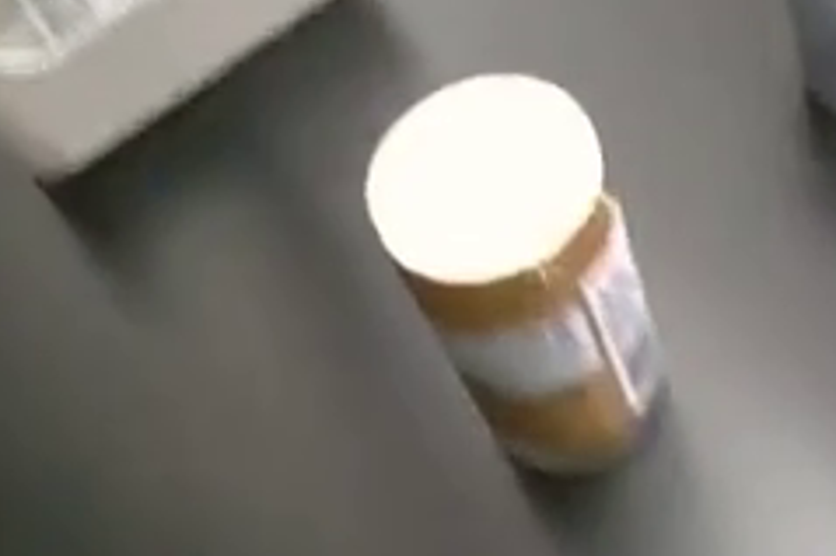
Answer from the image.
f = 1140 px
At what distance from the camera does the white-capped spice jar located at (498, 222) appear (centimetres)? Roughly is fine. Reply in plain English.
The camera sees the white-capped spice jar located at (498, 222) at a depth of 27 centimetres.

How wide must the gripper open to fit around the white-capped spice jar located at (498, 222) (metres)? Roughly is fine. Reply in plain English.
Width-wise, the white-capped spice jar located at (498, 222) comes in at 0.05 metres.

